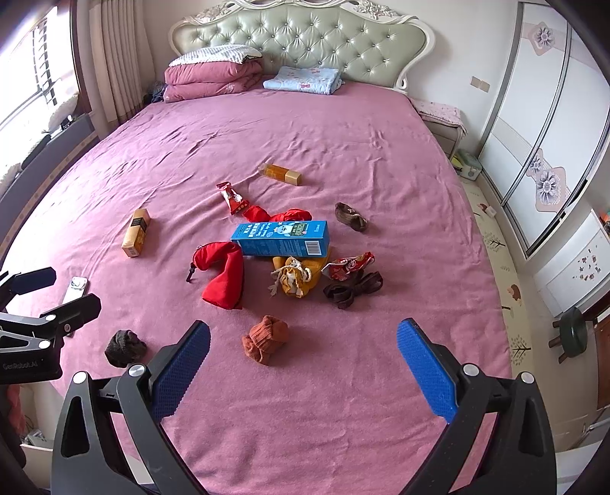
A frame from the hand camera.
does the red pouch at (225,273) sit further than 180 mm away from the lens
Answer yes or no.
yes
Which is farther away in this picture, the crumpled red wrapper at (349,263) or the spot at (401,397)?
crumpled red wrapper at (349,263)
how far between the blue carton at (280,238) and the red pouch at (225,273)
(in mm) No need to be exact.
109
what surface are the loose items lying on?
a pink bedspread
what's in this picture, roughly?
A gripper with blue pads reaches over a large bed where a blue carton, small boxes, red wrappers and bunched-up bits of cloth are scattered.
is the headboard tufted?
yes, it's tufted
